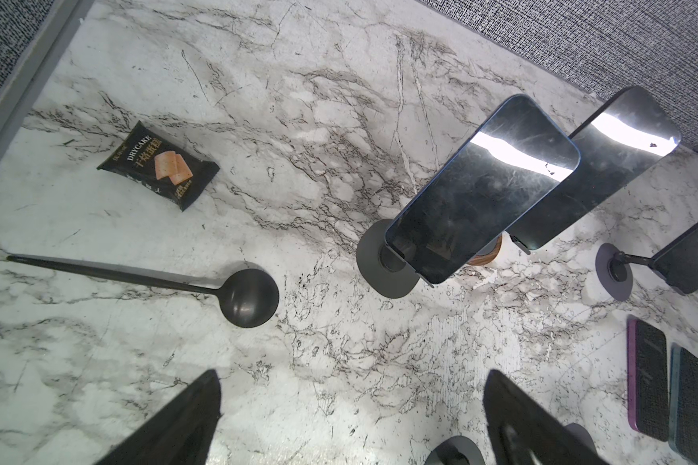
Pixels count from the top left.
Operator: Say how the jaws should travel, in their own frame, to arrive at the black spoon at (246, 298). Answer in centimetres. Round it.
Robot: It's 9 centimetres left, 6 centimetres down and 12 centimetres forward in the gripper's frame.
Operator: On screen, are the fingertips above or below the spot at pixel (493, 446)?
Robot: The fingertips appear above the spot at pixel (493, 446) in the picture.
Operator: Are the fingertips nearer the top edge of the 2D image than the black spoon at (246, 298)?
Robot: No.
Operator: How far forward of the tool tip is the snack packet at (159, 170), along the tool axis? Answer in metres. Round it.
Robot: Looks like 0.16 metres.
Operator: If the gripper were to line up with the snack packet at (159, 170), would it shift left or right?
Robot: Left, as far as I can tell.
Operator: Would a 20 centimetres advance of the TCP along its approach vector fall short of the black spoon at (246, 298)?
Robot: No
